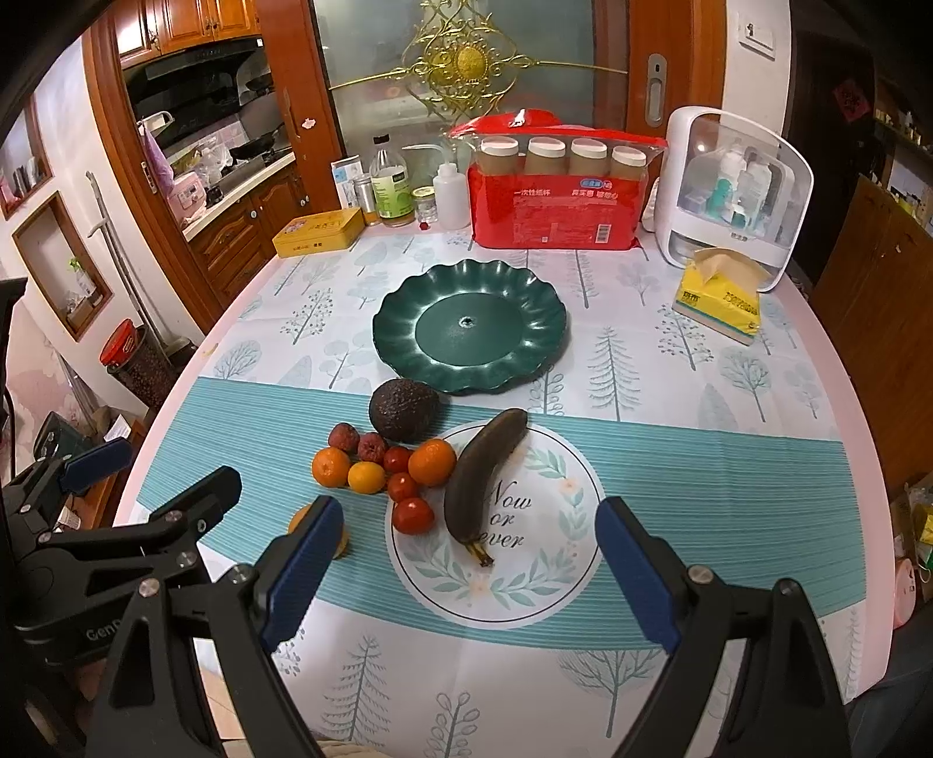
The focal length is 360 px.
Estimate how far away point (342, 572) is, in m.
0.284
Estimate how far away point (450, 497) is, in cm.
29.1
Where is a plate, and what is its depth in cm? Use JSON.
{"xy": [403, 344], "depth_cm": 42.9}
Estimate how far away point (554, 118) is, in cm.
38.5
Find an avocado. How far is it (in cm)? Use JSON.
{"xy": [404, 410], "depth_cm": 32.4}
